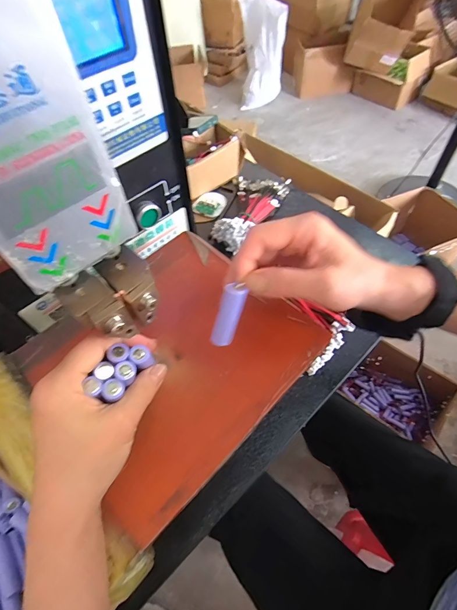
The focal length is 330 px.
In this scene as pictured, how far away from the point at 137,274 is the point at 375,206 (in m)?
0.985

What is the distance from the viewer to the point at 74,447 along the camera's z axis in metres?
0.188

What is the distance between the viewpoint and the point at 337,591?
16.91 inches

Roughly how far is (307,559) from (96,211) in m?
0.523

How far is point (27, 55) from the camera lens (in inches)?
4.73

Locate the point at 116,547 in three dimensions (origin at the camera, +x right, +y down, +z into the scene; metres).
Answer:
(-0.073, 0.159, 0.208)

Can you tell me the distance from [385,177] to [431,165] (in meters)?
0.256

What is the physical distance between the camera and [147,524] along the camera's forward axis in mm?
215

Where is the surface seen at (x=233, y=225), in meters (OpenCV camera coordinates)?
(0.007, -0.114, 0.476)

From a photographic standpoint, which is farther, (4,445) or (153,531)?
(4,445)

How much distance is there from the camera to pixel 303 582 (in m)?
0.431

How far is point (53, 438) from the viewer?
0.188 m

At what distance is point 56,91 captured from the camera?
132mm

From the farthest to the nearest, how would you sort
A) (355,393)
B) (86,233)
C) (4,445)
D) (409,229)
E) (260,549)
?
1. (409,229)
2. (355,393)
3. (260,549)
4. (4,445)
5. (86,233)

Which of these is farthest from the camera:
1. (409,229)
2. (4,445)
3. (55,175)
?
(409,229)

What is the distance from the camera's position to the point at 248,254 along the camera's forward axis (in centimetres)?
23.3

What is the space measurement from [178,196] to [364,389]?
0.899 m

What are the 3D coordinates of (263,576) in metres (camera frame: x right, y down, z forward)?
(0.047, 0.366, 0.428)

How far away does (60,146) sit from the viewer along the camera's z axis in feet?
0.476

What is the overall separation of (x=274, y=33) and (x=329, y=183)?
6.035 feet

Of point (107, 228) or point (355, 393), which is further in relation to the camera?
point (355, 393)

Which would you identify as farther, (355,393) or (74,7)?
(355,393)
